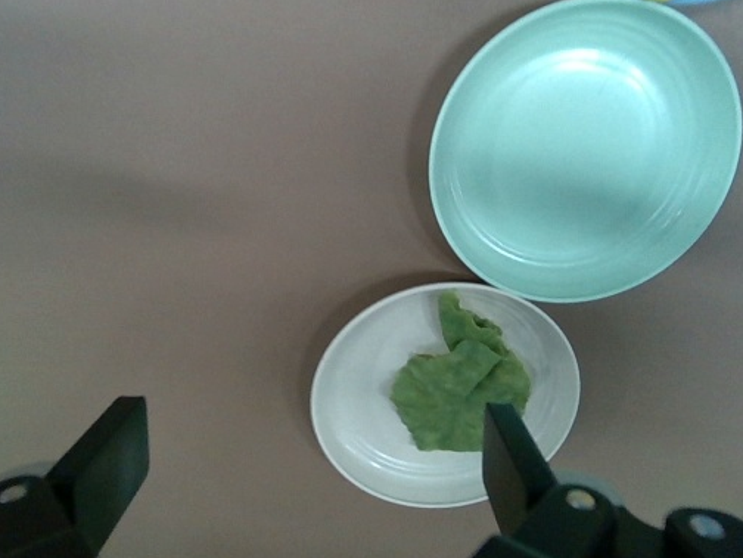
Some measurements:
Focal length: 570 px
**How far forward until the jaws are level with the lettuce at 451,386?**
~24.2 cm

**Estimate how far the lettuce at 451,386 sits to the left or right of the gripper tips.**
8.2 cm to the right

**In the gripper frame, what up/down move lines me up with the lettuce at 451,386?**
8.4 cm down

